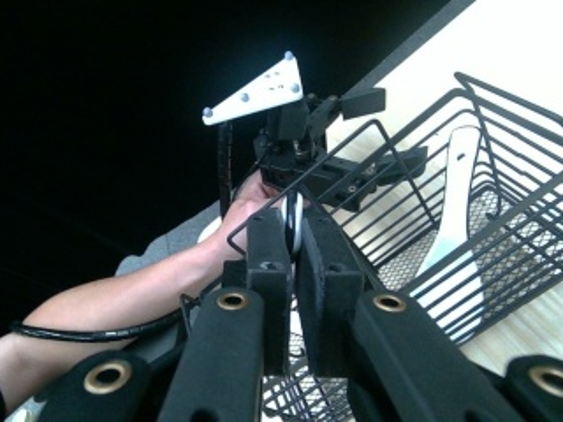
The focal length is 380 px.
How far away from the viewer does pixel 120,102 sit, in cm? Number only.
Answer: 97.7
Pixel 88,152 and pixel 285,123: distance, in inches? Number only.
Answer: 36.8
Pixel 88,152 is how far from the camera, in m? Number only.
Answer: 1.039
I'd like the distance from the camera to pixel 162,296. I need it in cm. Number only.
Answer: 36.2
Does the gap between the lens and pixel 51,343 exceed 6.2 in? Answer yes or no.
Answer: yes
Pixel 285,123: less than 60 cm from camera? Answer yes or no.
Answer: yes
